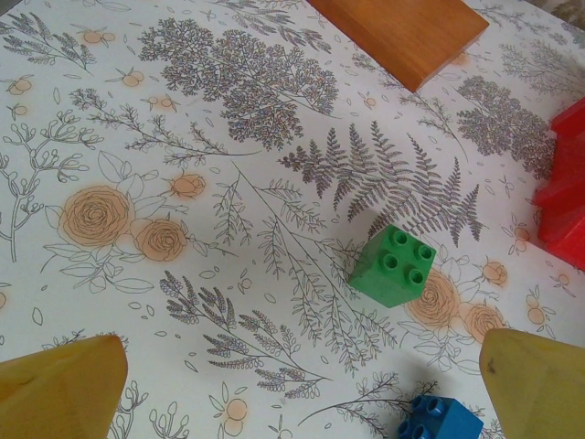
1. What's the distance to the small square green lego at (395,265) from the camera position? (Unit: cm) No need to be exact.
Roughly 19 centimetres from the viewpoint.
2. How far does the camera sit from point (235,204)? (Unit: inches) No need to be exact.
Roughly 9 inches from the viewpoint.
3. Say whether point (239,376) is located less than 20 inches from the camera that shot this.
yep
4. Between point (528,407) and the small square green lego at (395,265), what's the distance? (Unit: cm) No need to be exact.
roughly 12 centimetres
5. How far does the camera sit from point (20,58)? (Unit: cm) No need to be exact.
About 24 centimetres.
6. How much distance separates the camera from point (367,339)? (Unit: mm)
The depth is 216 millimetres.
